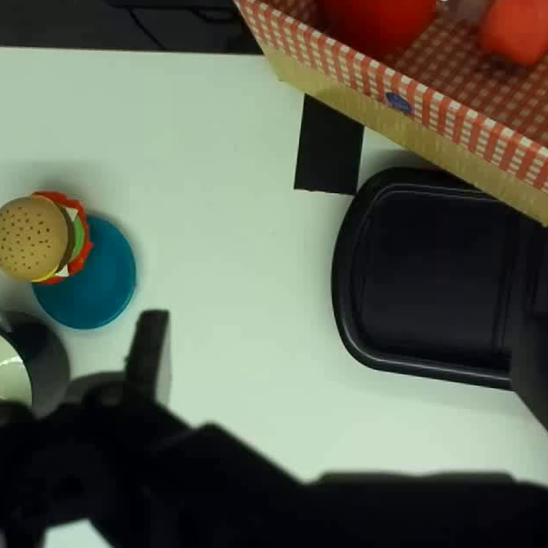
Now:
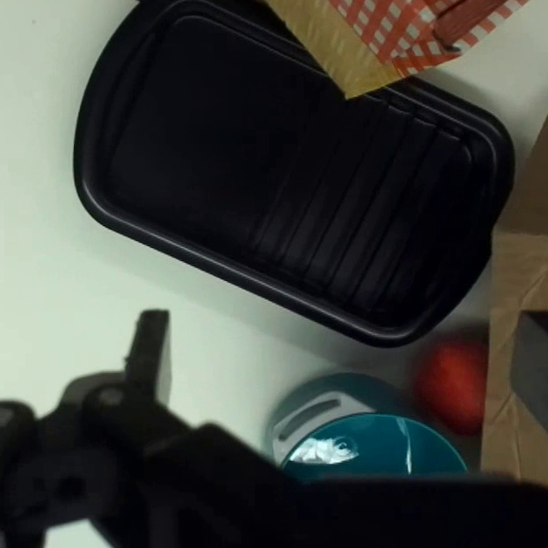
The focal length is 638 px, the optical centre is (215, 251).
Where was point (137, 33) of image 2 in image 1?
[359, 224]
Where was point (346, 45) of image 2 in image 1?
[537, 199]
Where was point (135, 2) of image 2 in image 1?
[347, 198]
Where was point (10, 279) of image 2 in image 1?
[309, 427]
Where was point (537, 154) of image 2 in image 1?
out of view
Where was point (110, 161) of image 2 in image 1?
[361, 317]
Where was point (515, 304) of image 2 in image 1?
out of view
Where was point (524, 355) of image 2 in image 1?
on the gripper
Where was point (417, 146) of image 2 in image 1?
out of view
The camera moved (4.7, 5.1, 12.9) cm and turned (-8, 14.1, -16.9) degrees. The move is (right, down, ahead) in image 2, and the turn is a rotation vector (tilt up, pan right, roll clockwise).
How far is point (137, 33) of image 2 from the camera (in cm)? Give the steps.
In image 1: (359, 224)
Lens distortion: small
Corrected for the turn = (359, 224) rotated by (8, -14.1, 16.9) degrees = (217, 156)
Parallax in y = 156 − 33 = 123 px
Pixels from centre = 156 − 251 = -95 px
Depth = (focal length × move down − pixels from centre × move ahead) / parallax = (638 × 5.1 − (-95) × 12.9) / 123 = (3253.8 − (-1225.5)) / 123 = 4479.3 / 123 = 36.4 cm
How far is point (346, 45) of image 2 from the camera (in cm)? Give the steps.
In image 1: (537, 199)
Lens distortion: small
Corrected for the turn = (537, 199) rotated by (8, -14.1, 16.9) degrees = (376, 185)
Parallax in y = 185 − 45 = 140 px
Pixels from centre = 185 − 251 = -66 px
Depth = (focal length × move down − pixels from centre × move ahead) / parallax = (638 × 5.1 − (-66) × 12.9) / 140 = (3253.8 − (-851.4)) / 140 = 4105.2 / 140 = 29.3 cm
